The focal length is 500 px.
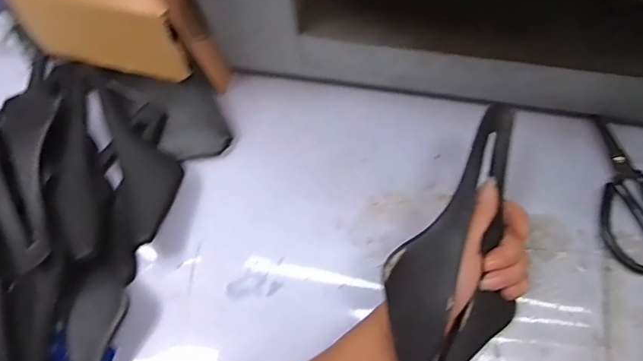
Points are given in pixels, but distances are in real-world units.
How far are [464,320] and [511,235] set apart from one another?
0.272 ft

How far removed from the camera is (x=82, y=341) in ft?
1.439

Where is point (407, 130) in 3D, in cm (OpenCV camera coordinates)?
(9.4, -5.5, 54.4)

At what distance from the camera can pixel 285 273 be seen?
0.496m

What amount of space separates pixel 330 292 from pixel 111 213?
0.229m

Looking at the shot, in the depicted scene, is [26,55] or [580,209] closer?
[580,209]

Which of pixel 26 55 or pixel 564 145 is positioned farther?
pixel 26 55

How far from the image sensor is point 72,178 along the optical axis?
0.499 metres

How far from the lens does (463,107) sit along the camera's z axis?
54.0 centimetres

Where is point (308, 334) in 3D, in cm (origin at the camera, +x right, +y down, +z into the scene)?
(-1.1, 14.0, 45.7)

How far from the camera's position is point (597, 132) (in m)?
0.515

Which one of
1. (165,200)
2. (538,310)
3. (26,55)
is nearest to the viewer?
(538,310)

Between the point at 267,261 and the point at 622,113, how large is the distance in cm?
39.5

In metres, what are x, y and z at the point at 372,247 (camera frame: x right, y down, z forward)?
(0.051, 0.067, 0.498)

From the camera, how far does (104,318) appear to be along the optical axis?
45.4cm

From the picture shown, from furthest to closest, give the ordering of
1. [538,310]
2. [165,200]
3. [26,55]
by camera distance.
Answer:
1. [26,55]
2. [165,200]
3. [538,310]

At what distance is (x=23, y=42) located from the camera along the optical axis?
2.064 feet

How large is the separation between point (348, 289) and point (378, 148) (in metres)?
0.157

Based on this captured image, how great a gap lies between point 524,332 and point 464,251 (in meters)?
0.114

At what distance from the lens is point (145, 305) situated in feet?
1.610

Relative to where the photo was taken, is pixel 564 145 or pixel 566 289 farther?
pixel 564 145

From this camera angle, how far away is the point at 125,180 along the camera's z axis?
1.683 feet

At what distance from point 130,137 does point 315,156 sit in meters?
0.195
